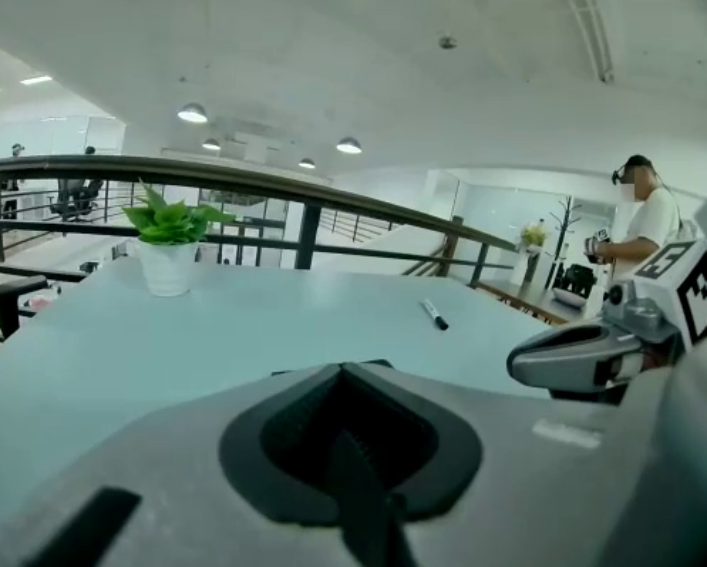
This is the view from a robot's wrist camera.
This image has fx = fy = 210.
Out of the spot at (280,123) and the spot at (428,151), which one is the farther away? spot at (280,123)
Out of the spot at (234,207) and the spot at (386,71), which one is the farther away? spot at (234,207)
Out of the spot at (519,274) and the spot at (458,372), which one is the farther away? spot at (519,274)
